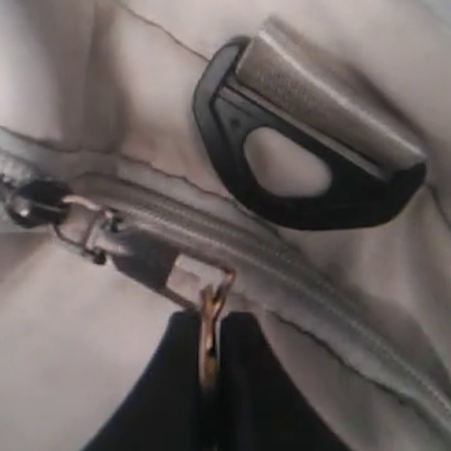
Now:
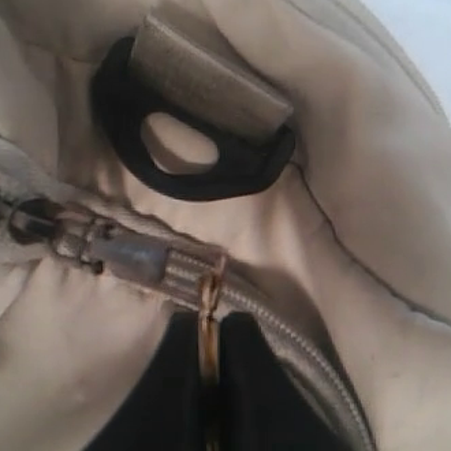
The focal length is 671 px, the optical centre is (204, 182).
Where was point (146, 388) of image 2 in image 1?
on the gripper
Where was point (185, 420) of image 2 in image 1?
on the gripper
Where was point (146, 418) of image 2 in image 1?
on the gripper
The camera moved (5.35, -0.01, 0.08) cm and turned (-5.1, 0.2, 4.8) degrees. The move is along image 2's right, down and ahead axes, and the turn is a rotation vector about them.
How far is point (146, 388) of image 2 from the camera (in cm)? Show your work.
In image 1: it moves with the camera, so can't triangulate
Depth ≈ 8.9 cm
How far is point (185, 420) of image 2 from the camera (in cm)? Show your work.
In image 1: it moves with the camera, so can't triangulate
Depth ≈ 8.4 cm
